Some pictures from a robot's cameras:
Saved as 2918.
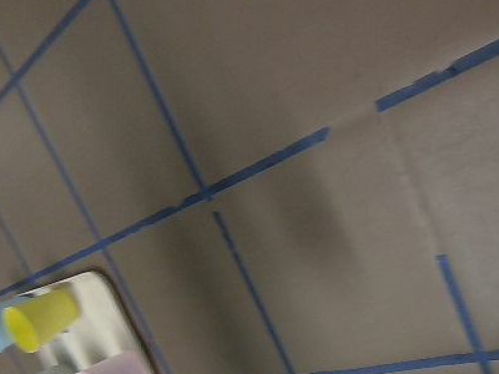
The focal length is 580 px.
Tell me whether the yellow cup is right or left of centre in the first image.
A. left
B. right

A

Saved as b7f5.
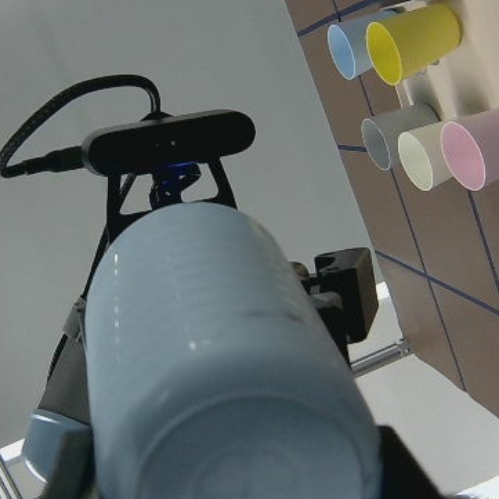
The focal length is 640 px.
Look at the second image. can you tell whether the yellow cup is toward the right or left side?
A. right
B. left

A

